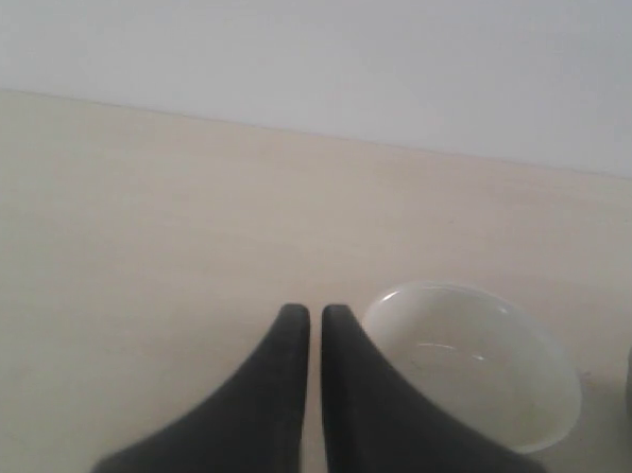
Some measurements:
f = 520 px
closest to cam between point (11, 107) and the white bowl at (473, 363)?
Going with the white bowl at (473, 363).
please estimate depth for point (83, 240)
Roughly 45.0 centimeters from the viewpoint.
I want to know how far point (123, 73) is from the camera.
Depth: 66.1 centimeters.
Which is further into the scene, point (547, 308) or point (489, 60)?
Point (489, 60), by depth.
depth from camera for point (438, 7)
Maybe 57.7 centimeters.
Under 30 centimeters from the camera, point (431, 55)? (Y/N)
N
